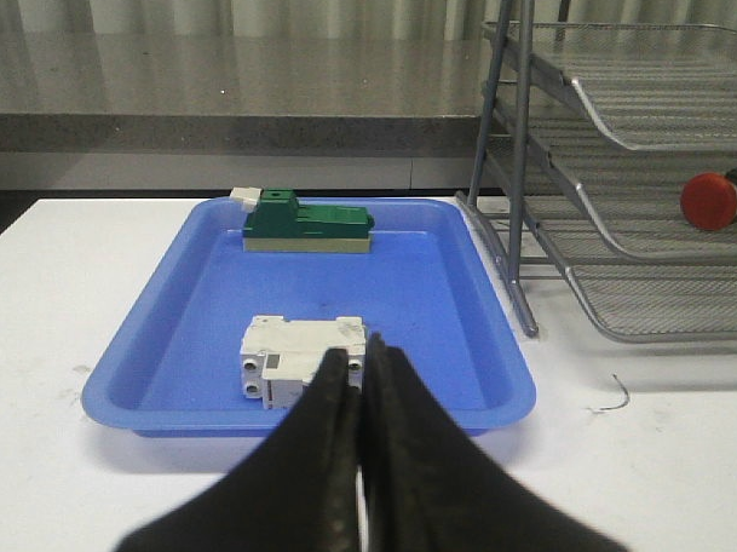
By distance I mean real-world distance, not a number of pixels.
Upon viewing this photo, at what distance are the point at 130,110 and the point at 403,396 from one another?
63.4cm

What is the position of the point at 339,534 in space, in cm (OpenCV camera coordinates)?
(-0.3, 2.8, 6.5)

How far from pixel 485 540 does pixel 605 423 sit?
34.2cm

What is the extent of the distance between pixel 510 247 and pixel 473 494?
432 mm

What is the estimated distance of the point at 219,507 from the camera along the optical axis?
0.067 meters

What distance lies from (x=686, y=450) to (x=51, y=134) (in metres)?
0.644

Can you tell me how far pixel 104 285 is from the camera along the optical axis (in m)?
0.501

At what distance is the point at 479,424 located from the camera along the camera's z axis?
0.327m

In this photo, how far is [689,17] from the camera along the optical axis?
1.237 meters

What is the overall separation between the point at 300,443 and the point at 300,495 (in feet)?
0.046

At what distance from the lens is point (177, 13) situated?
1.160 meters

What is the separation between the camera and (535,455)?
34.6cm

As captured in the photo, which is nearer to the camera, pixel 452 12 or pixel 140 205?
pixel 140 205

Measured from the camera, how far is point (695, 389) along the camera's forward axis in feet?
1.308

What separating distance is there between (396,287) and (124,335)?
8.53 inches

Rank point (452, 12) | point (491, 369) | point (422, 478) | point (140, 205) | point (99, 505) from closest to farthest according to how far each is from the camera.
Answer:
point (422, 478)
point (99, 505)
point (491, 369)
point (140, 205)
point (452, 12)

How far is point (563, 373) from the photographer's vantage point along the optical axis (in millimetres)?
412

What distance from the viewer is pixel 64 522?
0.986 feet

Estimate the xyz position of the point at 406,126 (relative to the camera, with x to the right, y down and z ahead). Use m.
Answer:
(0.042, -0.166, 0.652)

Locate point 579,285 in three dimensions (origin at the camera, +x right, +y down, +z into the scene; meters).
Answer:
(0.138, 0.006, 0.391)

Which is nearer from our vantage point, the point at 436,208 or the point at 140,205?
the point at 436,208

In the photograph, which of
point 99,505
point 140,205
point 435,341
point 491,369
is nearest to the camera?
point 99,505

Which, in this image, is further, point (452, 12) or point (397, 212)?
point (452, 12)
